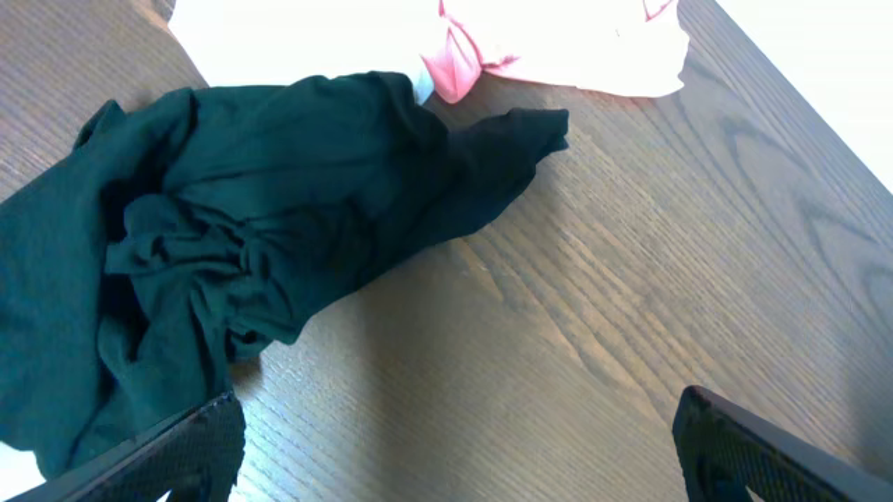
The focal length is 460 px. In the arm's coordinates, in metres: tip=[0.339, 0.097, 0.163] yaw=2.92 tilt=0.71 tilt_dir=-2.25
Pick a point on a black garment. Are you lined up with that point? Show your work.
Black garment: at (233, 201)
Where the gripper would land if lowered vertically: (337, 359)
Offset right in the image ≈ -0.055 m
Offset up in the image ≈ 0.071 m
Image right, in the arm's axes = (cos(yaw), sin(yaw)) = (cos(2.92), sin(2.92)) = (-0.976, 0.220)
Image up, in the arm's axes = (-sin(yaw), cos(yaw)) = (-0.220, -0.976)
Move = offset right * image right + offset up * image up = -0.055 * (-0.976, 0.220) + 0.071 * (-0.220, -0.976) = (0.038, -0.081) m
Goal = tip + move = (0.339, 0.097) + (0.038, -0.081) = (0.377, 0.016) m
Length of the move = sqrt(0.038^2 + (-0.081)^2) = 0.089 m
Lined up (within 0.02 m)? 0.089 >= 0.02, so no
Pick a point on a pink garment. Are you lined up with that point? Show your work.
Pink garment: at (606, 46)
Where the gripper would land if lowered vertically: (337, 359)
Offset right in the image ≈ 0.181 m
Offset up in the image ≈ 0.224 m
Image right, in the arm's axes = (cos(yaw), sin(yaw)) = (cos(2.92), sin(2.92)) = (-0.976, 0.220)
Image up, in the arm's axes = (-sin(yaw), cos(yaw)) = (-0.220, -0.976)
Move = offset right * image right + offset up * image up = 0.181 * (-0.976, 0.220) + 0.224 * (-0.220, -0.976) = (-0.226, -0.179) m
Goal = tip + move = (0.339, 0.097) + (-0.226, -0.179) = (0.113, -0.082) m
Length of the move = sqrt((-0.226)^2 + (-0.179)^2) = 0.288 m
Lined up (within 0.02 m)? 0.288 >= 0.02, so no
